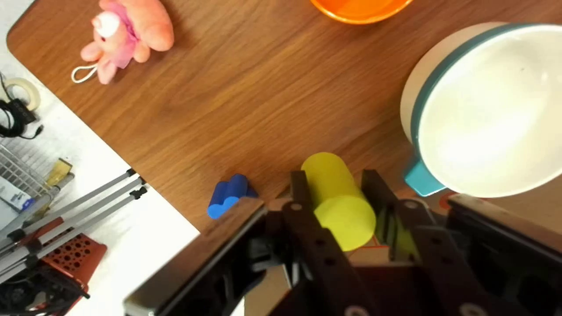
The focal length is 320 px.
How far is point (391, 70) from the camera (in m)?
0.27
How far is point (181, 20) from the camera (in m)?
0.26
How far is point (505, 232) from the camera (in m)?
0.10
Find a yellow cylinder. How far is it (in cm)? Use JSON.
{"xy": [344, 213], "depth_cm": 12.8}
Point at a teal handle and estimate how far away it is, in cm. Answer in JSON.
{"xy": [420, 180], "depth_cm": 24.7}
